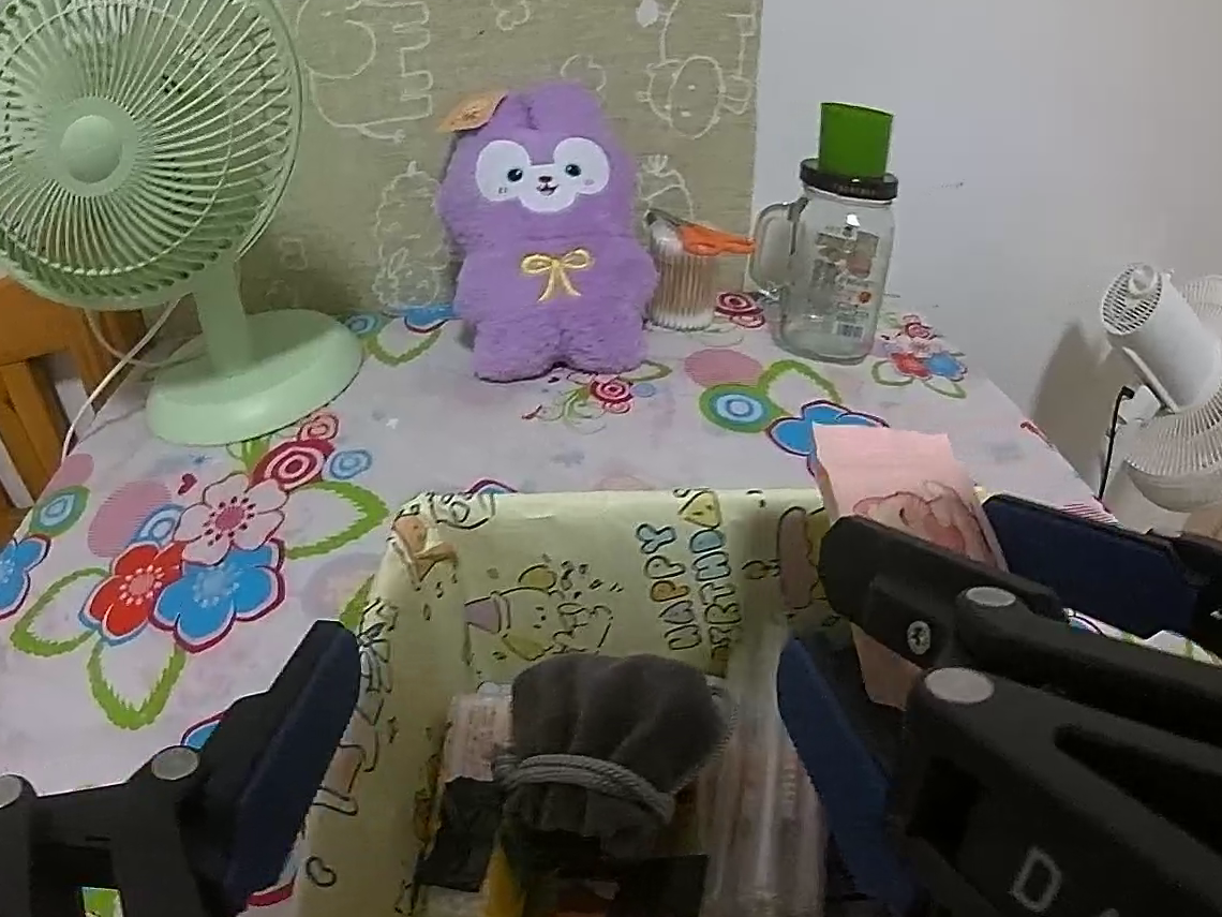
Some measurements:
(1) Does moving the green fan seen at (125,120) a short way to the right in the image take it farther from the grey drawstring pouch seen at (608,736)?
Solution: no
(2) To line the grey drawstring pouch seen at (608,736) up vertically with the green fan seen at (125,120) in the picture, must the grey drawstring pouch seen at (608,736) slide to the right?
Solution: no
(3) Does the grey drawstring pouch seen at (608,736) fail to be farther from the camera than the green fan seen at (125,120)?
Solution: yes
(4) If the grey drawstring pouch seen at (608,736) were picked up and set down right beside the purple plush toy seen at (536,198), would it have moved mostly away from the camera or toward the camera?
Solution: away from the camera
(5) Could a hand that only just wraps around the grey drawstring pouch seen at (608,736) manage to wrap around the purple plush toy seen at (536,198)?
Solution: no
